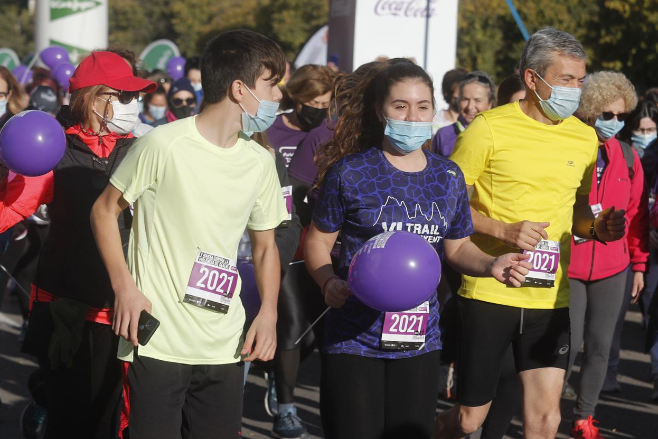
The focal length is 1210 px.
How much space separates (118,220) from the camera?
415 centimetres

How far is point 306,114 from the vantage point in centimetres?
698

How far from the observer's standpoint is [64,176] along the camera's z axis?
4.73 m

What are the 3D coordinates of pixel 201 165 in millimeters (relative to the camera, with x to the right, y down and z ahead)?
(-409, -173, 3882)

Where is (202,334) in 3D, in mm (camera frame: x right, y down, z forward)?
(-406, 369, 3908)

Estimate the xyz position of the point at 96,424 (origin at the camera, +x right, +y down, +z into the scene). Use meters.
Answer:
(-0.88, 0.78, 4.63)

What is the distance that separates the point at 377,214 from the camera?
4.16 m

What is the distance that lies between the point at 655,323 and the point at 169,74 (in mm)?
11269

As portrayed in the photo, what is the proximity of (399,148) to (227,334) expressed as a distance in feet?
2.92

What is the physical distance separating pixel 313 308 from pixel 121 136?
232 centimetres

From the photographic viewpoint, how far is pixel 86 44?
20.4 m

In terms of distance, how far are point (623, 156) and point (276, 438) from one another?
8.14 ft

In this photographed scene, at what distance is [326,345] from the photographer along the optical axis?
427 centimetres

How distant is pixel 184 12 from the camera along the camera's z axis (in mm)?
71485

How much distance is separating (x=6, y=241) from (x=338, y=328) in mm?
2757

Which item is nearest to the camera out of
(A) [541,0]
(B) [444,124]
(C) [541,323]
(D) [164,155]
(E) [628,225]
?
(D) [164,155]

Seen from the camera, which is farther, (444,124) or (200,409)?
(444,124)

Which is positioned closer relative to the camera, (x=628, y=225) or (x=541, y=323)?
(x=541, y=323)

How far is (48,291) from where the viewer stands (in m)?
4.69

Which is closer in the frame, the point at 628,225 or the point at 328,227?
the point at 328,227

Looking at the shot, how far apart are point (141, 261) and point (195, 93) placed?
7793 millimetres

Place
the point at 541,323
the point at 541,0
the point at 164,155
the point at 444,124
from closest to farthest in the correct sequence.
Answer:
the point at 164,155 → the point at 541,323 → the point at 444,124 → the point at 541,0

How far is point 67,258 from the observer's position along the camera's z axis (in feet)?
15.1
